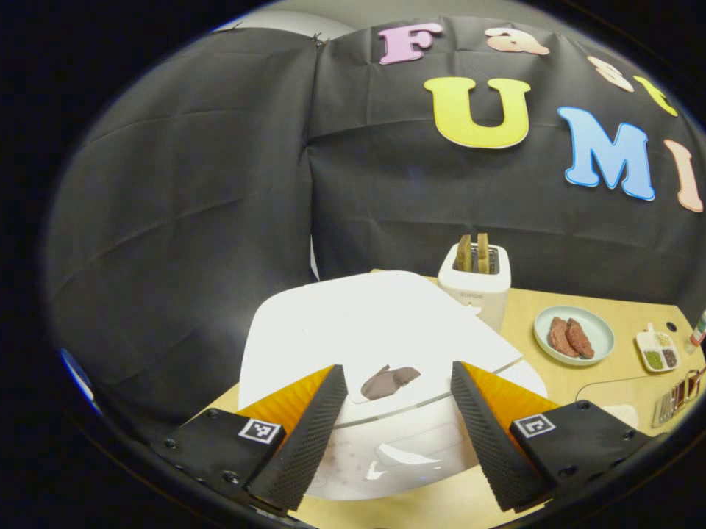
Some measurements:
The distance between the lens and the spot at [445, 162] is 24.6 in.
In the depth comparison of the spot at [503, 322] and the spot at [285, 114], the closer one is the spot at [503, 322].
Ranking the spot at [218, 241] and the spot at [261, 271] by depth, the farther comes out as the spot at [261, 271].
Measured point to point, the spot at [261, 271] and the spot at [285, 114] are 29.8 in apart.
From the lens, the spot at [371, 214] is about 33.2 in away.
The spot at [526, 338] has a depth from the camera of 15.5 in.
